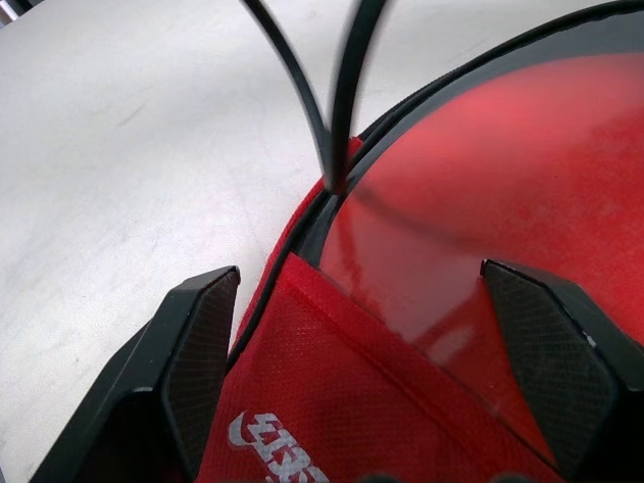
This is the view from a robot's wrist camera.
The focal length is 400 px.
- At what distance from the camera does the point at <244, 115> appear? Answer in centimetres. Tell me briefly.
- The point at <244, 115> sits 20.3 cm from the camera.
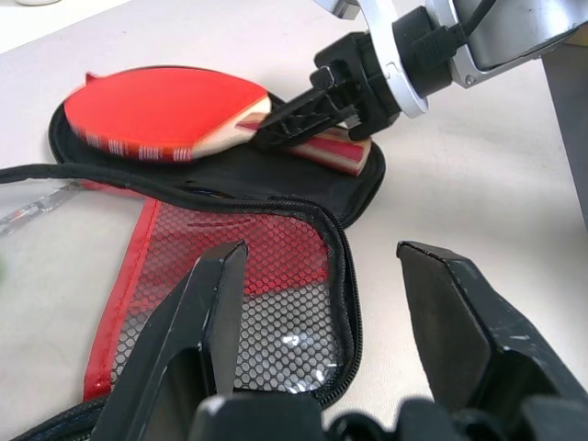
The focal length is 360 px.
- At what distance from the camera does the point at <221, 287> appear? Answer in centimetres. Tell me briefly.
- The point at <221, 287> sits 7.4 cm from the camera.
